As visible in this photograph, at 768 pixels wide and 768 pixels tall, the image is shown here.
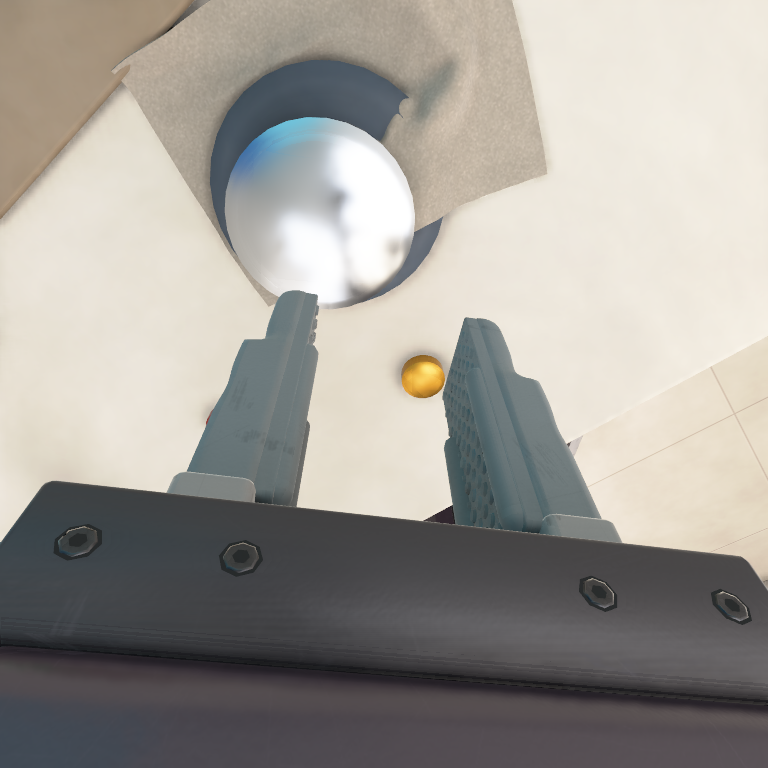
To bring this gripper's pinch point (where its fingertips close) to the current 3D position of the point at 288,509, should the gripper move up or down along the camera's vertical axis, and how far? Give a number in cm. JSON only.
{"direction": "down", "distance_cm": 2.7}

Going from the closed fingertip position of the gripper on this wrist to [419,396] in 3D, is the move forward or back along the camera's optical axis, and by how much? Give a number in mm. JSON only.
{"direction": "forward", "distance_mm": 285}

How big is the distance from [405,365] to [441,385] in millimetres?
34

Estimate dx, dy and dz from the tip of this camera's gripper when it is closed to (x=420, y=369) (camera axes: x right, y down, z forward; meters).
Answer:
(0.030, -0.001, 0.269)

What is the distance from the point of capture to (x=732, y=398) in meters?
1.333

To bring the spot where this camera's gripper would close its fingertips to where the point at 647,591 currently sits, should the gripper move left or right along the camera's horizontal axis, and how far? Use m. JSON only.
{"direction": "right", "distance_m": 0.033}

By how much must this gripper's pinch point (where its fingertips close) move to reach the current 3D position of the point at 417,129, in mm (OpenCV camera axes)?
(21, -148, 171)

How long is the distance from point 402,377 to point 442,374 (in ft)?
0.108

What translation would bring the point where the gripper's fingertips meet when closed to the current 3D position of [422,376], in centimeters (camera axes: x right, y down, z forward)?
(3.1, 0.5, 27.3)

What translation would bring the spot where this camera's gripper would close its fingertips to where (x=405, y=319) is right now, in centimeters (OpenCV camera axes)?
(1.7, -4.0, 26.1)

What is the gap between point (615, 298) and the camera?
0.406 metres

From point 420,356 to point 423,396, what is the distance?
0.034 m

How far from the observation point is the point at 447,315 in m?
0.412

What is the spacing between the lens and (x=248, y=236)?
0.994ft

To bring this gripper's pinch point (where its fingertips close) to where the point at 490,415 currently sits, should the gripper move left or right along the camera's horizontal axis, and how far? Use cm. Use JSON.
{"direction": "right", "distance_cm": 2.2}

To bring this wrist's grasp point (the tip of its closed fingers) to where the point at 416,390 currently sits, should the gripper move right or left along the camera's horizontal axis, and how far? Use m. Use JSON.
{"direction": "right", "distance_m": 0.027}

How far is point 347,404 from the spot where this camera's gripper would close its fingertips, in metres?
0.307

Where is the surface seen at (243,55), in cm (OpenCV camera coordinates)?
(-8.5, -19.9, 31.6)

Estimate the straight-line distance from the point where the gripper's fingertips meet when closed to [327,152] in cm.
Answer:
17.2

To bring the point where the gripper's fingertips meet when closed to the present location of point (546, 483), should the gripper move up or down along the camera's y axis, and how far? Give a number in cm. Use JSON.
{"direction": "down", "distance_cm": 2.9}
